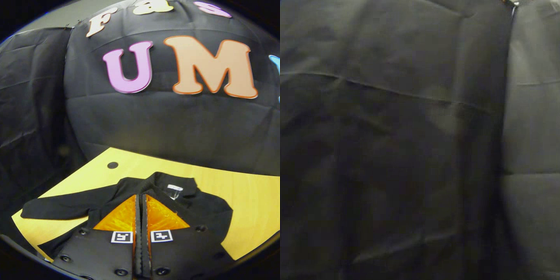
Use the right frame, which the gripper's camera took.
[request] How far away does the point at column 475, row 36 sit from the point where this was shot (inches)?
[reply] Around 34.3 inches.
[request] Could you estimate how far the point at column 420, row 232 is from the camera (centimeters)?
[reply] It's roughly 60.5 centimeters from the lens.
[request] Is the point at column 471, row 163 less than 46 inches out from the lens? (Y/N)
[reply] Y.
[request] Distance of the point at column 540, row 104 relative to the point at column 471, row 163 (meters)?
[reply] My estimate is 0.339 meters.
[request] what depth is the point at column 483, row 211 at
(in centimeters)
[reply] Somewhere near 75.2 centimeters.
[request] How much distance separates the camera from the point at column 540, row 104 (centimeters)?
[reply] Estimated at 81.5 centimeters.
